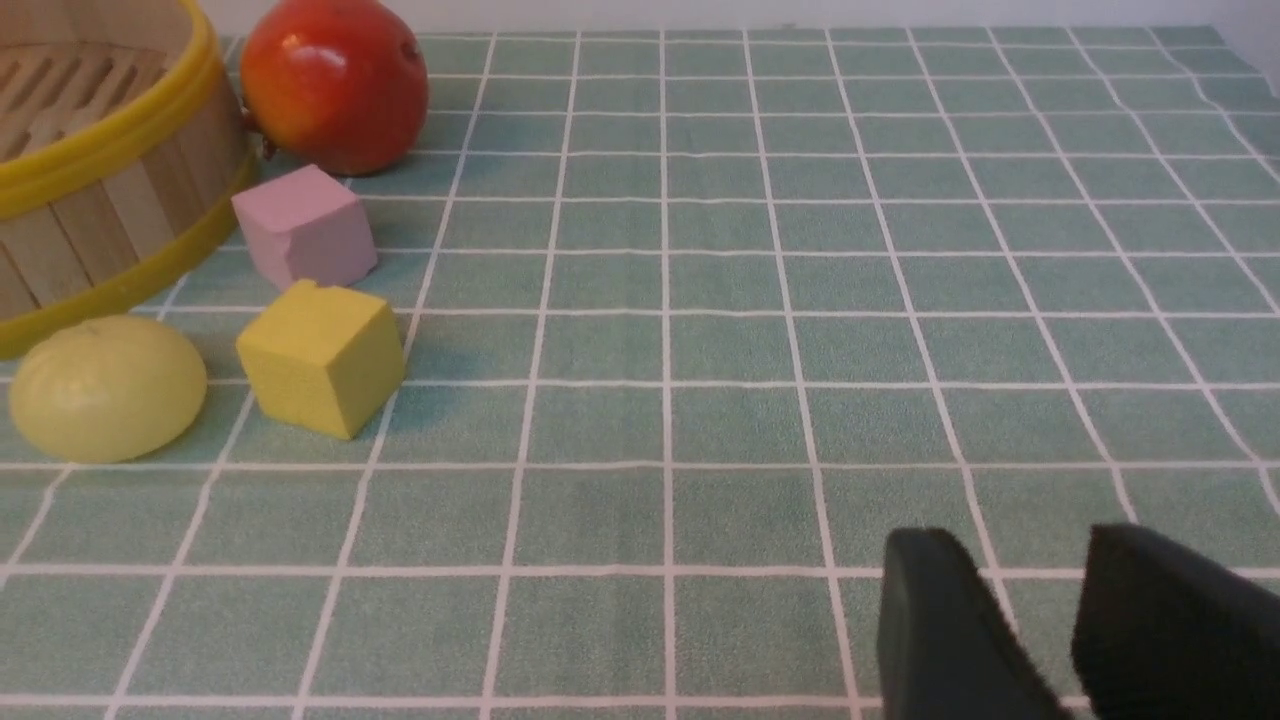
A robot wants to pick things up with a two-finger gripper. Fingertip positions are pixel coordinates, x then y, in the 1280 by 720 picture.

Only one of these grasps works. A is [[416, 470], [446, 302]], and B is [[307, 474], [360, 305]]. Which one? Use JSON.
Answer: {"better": "B", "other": "slips"}

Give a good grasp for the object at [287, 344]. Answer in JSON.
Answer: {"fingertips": [[313, 456], [415, 331]]}

